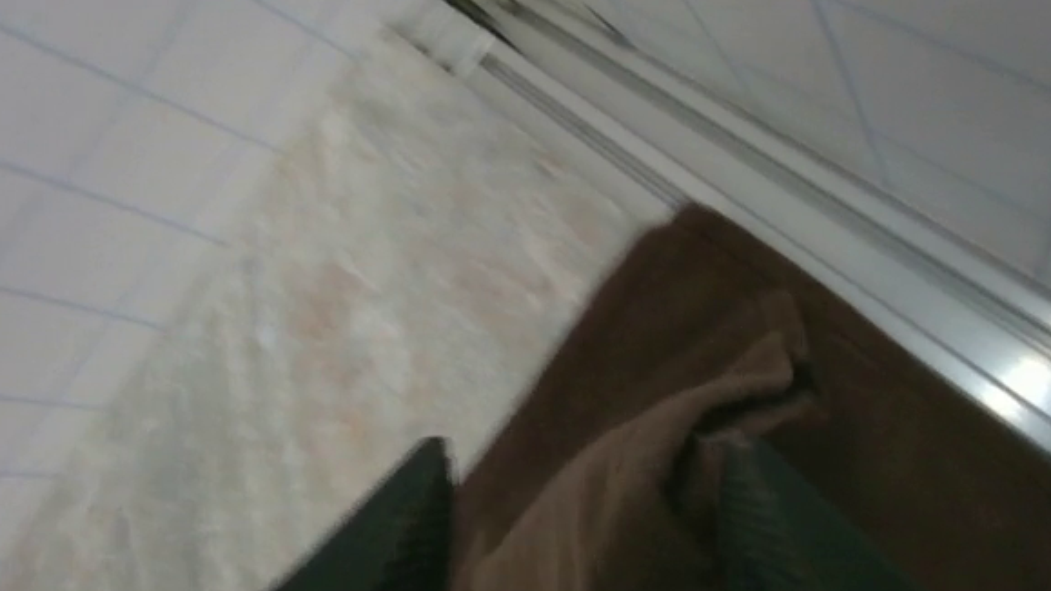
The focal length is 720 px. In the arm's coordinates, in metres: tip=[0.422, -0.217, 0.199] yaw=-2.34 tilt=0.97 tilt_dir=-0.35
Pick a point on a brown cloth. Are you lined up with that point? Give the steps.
Brown cloth: pixel (1037, 557)
Going straight down, the gripper lands at: (863, 496)
Error right in the picture ≈ 0.046 m
Error up in the picture ≈ -0.018 m
Picture right, in the arm's axes = (cos(yaw), sin(yaw)) = (cos(-2.34), sin(-2.34)) = (-0.696, -0.718)
Picture up, in the arm's axes = (-sin(yaw), cos(yaw)) = (0.718, -0.696)
Move = error right * picture right + error up * picture up = 0.046 * (-0.696, -0.718) + (-0.018) * (0.718, -0.696) = (-0.045, -0.020) m
Goal = tip + move = (0.422, -0.217) + (-0.045, -0.020) = (0.377, -0.237) m
Distance to move = sqrt((-0.045)^2 + (-0.020)^2) = 0.049 m
Lined up (within 0.02 m)? 0.049 >= 0.02, so no
